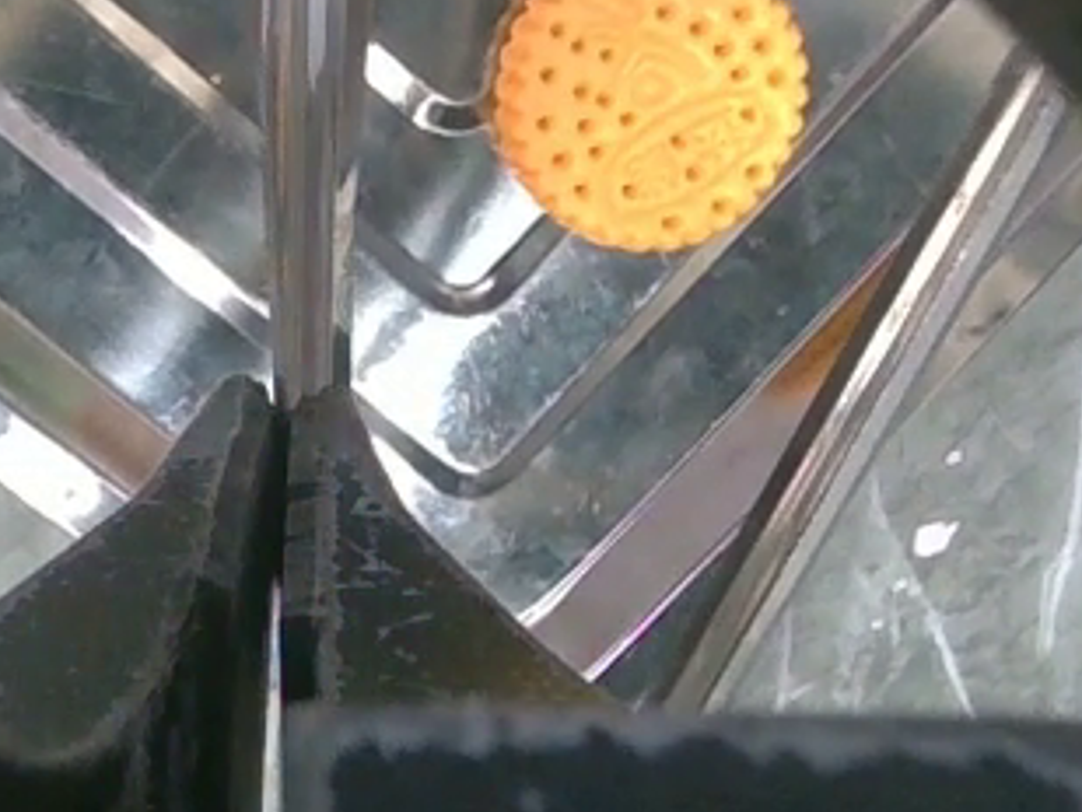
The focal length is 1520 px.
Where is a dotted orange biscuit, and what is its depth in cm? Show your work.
Position in the image: (649, 68)
Edge pixels: (490, 74), (803, 113)
Size in pixels = √((803 - 490)² + (113 - 74)²) = 315 px
Real size ≈ 4.9 cm
Depth = focal length × real size / size in pixels = 1520 × 4.9 / 315 = 23.6 cm
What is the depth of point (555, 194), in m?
0.234
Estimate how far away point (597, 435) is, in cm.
25.6
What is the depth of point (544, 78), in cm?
23.2
